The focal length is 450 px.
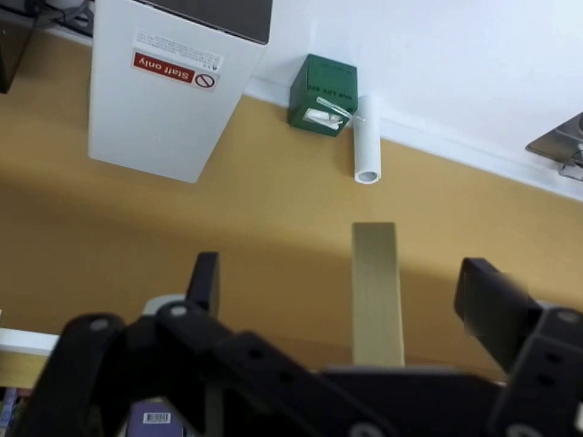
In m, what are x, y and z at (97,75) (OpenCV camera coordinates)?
(-0.230, -0.170, 0.513)

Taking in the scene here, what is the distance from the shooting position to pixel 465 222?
1.18m

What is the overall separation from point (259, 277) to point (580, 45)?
805mm

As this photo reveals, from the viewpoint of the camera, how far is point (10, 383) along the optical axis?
0.43 metres

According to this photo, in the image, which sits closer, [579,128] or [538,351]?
[538,351]

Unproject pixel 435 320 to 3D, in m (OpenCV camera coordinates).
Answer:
(0.316, 0.225, 1.014)

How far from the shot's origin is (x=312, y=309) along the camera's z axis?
2.927ft

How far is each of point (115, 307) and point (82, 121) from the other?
36.7 cm

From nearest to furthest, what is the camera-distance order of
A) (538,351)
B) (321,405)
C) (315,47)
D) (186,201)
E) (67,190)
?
1. (321,405)
2. (538,351)
3. (67,190)
4. (186,201)
5. (315,47)

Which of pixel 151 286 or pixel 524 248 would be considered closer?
pixel 151 286

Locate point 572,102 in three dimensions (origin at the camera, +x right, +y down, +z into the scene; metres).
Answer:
(0.662, -0.275, 1.112)

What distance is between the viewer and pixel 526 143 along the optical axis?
1.27 meters

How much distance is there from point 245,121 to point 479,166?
69.0 centimetres

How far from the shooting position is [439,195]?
118.1 centimetres

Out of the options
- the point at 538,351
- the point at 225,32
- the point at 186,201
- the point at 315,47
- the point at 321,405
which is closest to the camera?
the point at 321,405

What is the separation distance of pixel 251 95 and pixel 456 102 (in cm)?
49.7

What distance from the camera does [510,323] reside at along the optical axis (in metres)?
0.13

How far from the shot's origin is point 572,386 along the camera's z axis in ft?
0.29

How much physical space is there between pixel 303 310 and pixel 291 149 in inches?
14.69

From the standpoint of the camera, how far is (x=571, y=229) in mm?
1367

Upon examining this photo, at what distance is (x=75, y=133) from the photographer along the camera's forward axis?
2.675 ft

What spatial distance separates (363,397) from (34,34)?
101.1 cm

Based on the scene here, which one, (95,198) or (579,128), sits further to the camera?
(579,128)
